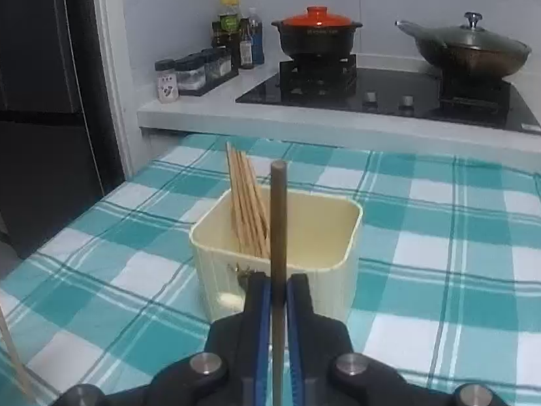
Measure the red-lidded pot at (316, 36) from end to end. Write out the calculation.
Actual size ~ 20.0 cm
Opposite edges: (279, 34), (354, 32)
Size in the image = sqrt((354 - 279)**2 + (34 - 32)**2) = 75 px
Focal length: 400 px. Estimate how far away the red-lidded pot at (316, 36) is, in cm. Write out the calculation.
Depth = focal length * actual size / size in the image = 400 * 20.0 / 75 = 106.7 cm
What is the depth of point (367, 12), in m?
1.224
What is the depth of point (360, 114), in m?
0.877
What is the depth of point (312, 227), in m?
0.467
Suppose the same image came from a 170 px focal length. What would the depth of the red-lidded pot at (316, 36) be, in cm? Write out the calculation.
Depth = focal length * actual size / size in the image = 170 * 20.0 / 75 = 45.3 cm
